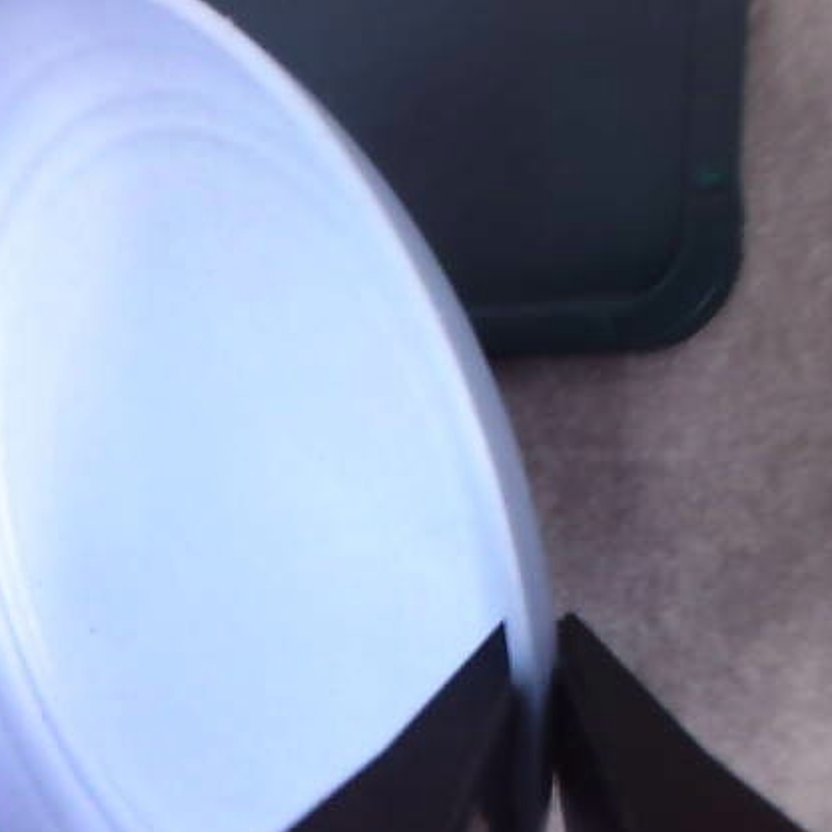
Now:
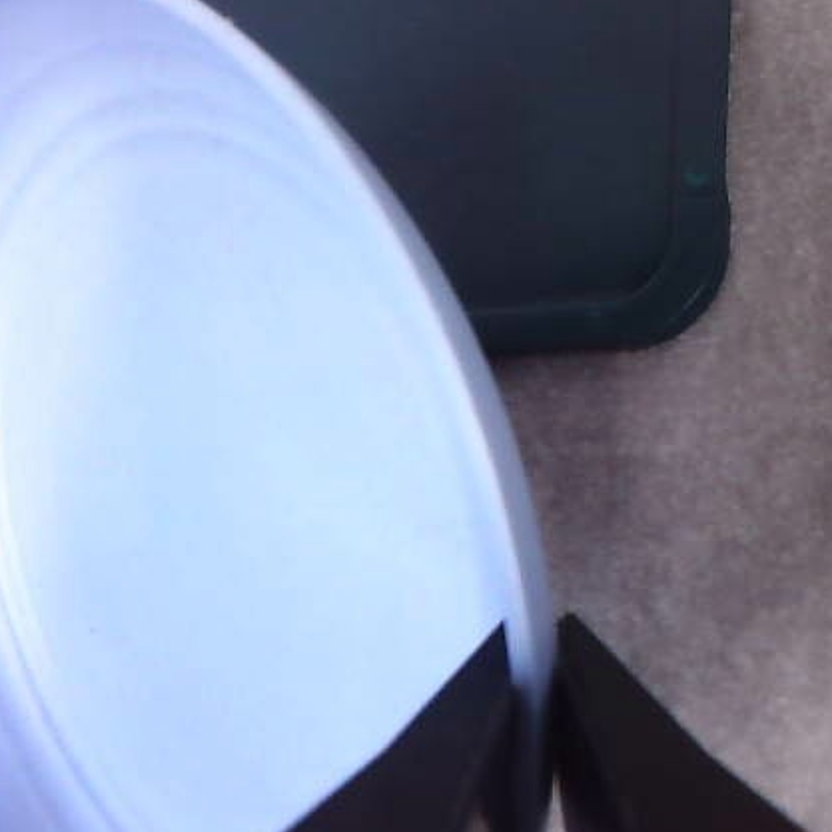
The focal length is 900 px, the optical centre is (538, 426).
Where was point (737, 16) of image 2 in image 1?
[754, 7]
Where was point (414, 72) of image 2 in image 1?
[419, 63]
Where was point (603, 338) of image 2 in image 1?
[611, 340]
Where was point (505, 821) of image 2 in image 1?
on the gripper
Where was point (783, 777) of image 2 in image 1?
[790, 792]
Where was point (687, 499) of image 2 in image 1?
[695, 507]
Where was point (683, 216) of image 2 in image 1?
[694, 215]
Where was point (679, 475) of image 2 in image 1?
[687, 482]
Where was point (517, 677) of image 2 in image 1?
on the gripper
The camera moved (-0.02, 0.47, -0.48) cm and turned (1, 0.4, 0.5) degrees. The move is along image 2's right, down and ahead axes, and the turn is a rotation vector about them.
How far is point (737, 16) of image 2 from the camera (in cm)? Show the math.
In image 1: (754, 7)
Lens distortion: small
With the camera's turn undone = (754, 7) rotated by (-1, -0.4, -0.5) degrees = (742, 25)
Shift in y = 25 − 16 = 9 px, too small to triangulate
Depth ≈ 22.5 cm
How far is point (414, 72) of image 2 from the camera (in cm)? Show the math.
In image 1: (419, 63)
Lens distortion: small
With the camera's turn undone = (419, 63) rotated by (-1, -0.4, -0.5) degrees = (410, 82)
Shift in y = 82 − 72 = 10 px
Pixels from centre = 82 − 426 = -344 px
Depth = (focal length × move down − pixels from centre × move ahead) ÷ shift = (900 × 0.47 − (-344) × (-0.48)) ÷ 10 = (423 − 165.12) ÷ 10 = 257.88 ÷ 10 = 25.8 cm
